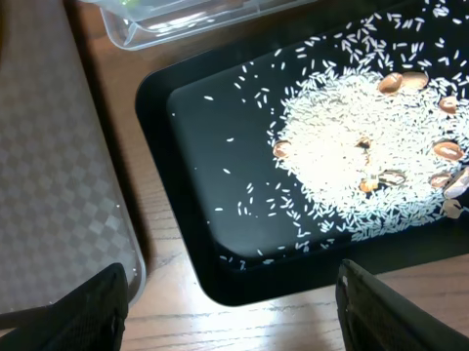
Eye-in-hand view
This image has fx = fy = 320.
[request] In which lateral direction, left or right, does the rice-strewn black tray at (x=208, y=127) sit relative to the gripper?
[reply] I'm going with left.
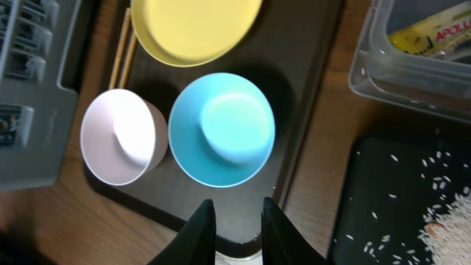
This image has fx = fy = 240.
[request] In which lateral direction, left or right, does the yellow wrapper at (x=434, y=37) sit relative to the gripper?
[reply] I'm going with right.
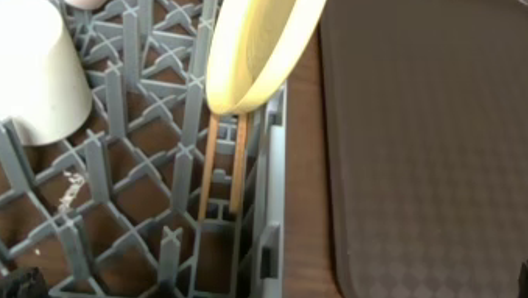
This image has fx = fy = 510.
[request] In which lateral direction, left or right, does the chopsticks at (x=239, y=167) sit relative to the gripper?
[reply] I'm going with left.
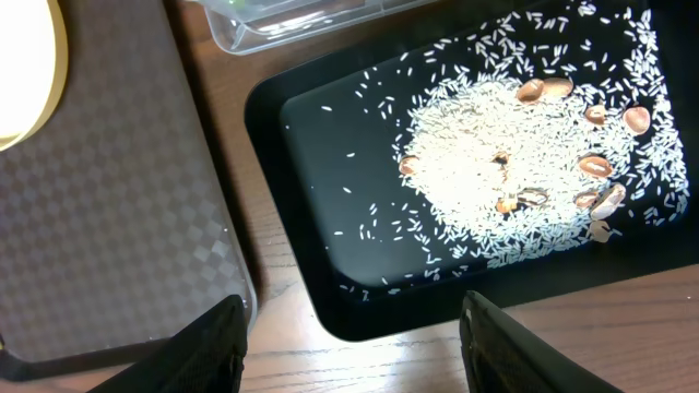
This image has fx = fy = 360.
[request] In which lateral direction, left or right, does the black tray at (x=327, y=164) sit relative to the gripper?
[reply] I'm going with left.
